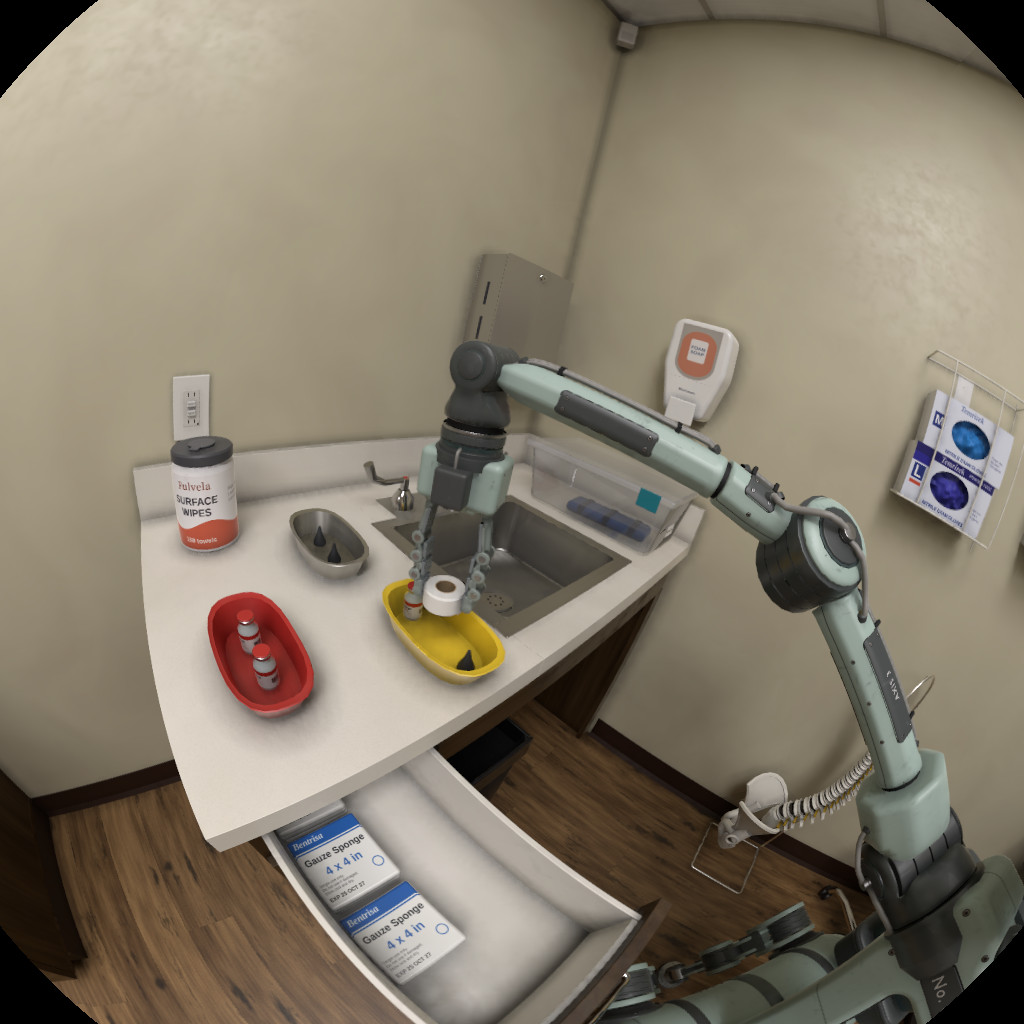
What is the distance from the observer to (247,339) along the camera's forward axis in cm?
56.9

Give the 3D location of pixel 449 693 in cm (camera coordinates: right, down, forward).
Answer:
(-7.1, 20.7, 41.8)

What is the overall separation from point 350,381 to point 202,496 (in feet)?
1.37

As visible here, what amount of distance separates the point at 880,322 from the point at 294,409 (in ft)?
4.37

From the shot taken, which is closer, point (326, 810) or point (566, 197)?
point (326, 810)

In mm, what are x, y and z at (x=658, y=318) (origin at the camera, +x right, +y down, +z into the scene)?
(403, -532, 952)

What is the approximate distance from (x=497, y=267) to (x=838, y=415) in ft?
2.93

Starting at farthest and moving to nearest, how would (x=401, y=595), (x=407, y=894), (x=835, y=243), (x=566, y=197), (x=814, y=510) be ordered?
(x=566, y=197)
(x=835, y=243)
(x=401, y=595)
(x=407, y=894)
(x=814, y=510)

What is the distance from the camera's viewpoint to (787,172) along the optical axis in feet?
1.92

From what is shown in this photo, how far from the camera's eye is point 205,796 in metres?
0.21

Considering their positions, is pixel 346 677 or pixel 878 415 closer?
pixel 346 677

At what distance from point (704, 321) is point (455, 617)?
932mm

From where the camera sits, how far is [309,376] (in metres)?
0.70

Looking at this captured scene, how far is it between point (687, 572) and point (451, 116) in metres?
1.33

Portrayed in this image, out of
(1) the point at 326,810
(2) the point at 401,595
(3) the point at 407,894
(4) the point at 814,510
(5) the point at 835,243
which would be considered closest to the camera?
(4) the point at 814,510

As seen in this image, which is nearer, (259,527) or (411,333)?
(259,527)

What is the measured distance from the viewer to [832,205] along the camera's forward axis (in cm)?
54.2

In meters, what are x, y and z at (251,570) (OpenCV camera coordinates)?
(-0.397, 0.089, 0.511)

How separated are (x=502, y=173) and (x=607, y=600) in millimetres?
1045

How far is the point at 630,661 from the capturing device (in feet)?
3.92

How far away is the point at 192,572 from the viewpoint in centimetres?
45.9

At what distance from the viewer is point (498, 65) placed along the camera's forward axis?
54.4cm

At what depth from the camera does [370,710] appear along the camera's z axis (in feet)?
1.20
